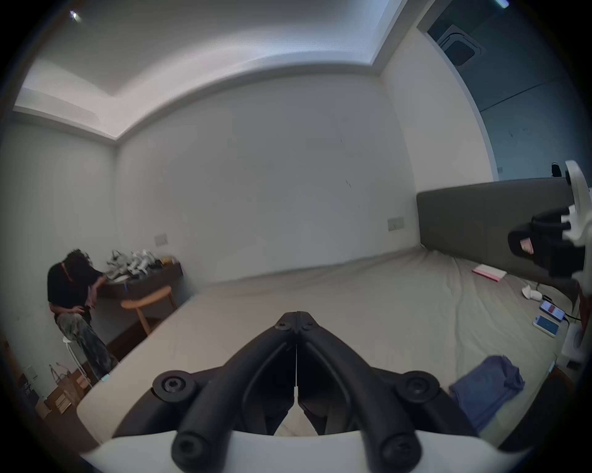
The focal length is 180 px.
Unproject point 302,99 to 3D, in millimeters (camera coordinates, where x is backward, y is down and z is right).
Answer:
(-1269, -1259, 58)

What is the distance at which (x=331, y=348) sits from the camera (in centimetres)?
6.9

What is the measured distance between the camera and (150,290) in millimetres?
984

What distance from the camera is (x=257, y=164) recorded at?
133.6cm

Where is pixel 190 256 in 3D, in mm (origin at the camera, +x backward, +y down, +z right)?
(-1419, 174, -974)

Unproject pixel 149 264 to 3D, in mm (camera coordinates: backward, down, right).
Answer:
(-1113, 229, -1224)

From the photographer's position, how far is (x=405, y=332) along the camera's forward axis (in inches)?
19.25

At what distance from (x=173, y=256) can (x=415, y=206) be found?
2342mm

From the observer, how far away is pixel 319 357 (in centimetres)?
6.8

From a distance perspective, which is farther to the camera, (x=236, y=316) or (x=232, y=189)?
(x=232, y=189)

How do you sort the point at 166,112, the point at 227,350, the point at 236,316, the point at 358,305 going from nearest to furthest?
the point at 227,350, the point at 358,305, the point at 236,316, the point at 166,112

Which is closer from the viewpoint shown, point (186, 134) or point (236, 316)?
point (236, 316)

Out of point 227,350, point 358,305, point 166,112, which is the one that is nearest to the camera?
point 227,350

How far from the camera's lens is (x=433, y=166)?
1.061m

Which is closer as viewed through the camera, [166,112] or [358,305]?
[358,305]

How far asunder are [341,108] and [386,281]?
1.480 m

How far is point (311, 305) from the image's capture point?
33.25 inches

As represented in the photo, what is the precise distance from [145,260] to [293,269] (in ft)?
4.120

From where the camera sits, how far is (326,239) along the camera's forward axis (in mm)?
1411

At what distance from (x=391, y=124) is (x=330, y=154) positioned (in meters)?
0.740

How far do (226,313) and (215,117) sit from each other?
64.76 inches

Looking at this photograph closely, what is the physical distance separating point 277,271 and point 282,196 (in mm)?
621

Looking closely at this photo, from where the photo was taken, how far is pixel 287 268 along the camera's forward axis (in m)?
1.435
